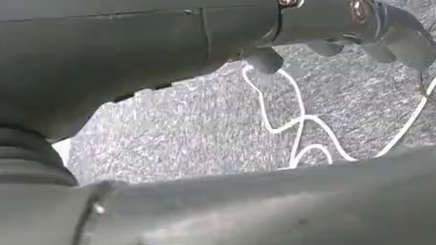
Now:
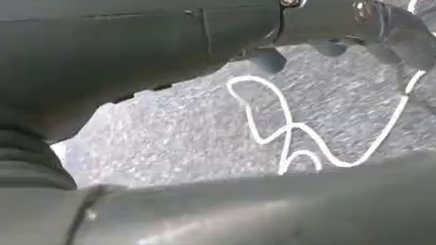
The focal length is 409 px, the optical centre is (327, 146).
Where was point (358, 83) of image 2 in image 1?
[377, 79]
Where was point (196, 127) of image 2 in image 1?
[206, 111]
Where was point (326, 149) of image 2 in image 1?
[338, 144]
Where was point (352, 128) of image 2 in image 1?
[368, 125]
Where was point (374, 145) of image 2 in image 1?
[389, 145]
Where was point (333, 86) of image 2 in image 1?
[350, 81]
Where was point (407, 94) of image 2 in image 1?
[427, 95]
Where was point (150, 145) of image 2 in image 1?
[159, 125]
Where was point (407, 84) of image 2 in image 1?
[429, 84]
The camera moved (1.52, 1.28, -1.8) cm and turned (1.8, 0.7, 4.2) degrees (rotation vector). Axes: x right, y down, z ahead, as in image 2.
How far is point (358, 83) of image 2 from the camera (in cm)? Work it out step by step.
Match in image 1: (377, 79)
Lens distortion: small
With the camera's turn undone = (377, 79) rotated by (-1.8, -0.7, -4.2) degrees = (367, 89)
Parallax in x = 367 − 358 = 9 px, too small to triangulate
Depth by eye ≈ 73.9 cm
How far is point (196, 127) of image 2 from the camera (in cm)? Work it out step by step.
Match in image 1: (206, 111)
Lens distortion: small
With the camera's turn undone = (206, 111) rotated by (-1.8, -0.7, -4.2) degrees = (199, 133)
Parallax in y = 133 − 127 = 6 px, too small to triangulate
Depth by eye ≈ 101.7 cm
